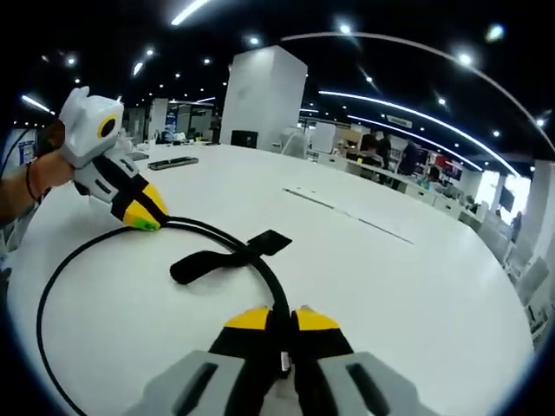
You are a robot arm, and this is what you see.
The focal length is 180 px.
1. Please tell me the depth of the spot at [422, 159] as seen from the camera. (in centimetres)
321.2
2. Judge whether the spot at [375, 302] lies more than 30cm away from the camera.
no
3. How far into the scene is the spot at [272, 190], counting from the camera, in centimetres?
37.9
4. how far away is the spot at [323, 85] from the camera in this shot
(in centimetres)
366.0
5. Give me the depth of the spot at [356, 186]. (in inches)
23.0
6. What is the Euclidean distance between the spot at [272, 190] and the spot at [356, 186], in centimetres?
35.2
